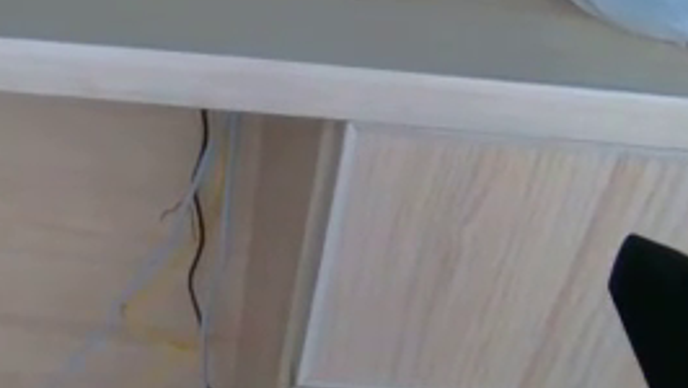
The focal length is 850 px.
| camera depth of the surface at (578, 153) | 0.29 meters. |
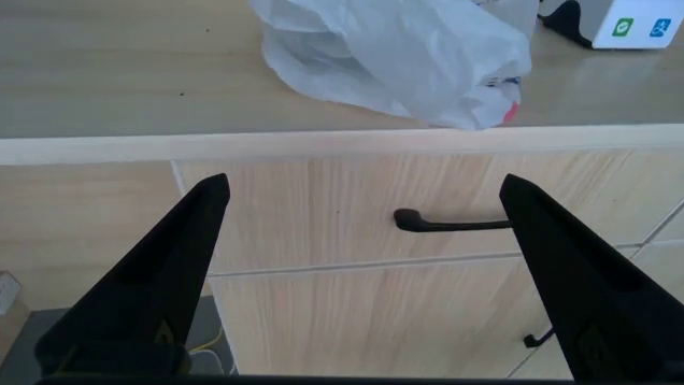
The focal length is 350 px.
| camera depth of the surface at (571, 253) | 0.09 meters. |
